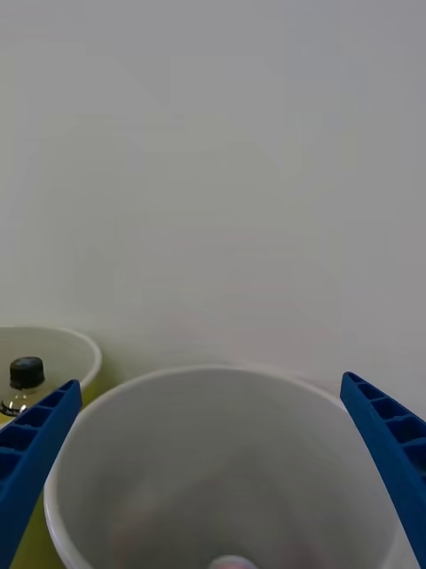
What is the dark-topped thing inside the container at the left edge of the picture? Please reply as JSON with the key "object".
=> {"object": "clear bottle with a black cap"}
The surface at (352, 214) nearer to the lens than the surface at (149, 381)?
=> Yes
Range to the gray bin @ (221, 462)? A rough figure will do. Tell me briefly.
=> It's roughly 30 cm from the lens.
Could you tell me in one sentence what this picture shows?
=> Two open, round-rimmed bins stand against a plain pale wall, one of them holding a clear bottle with a black cap, with blue gripper fingers reaching in from both sides.
